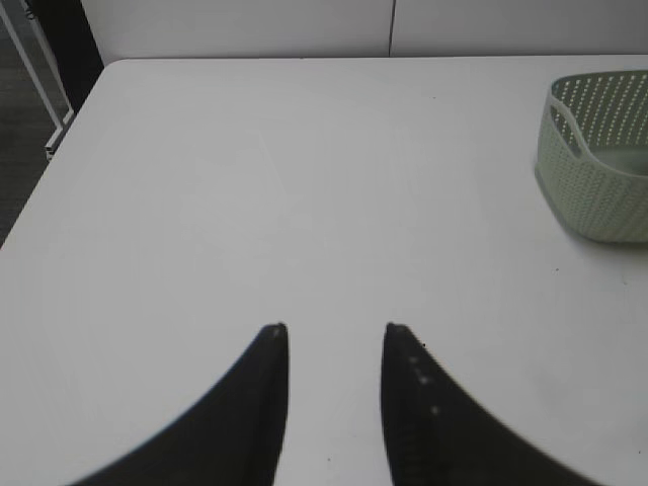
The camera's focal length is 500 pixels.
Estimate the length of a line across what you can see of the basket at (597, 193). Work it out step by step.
True size ≈ 16.0 cm
Edges: (591, 73), (591, 240)
Size in pixels = 240 - 73 = 167 px
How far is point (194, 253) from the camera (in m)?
0.443
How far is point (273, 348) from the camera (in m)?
0.103
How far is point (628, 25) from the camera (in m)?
0.642
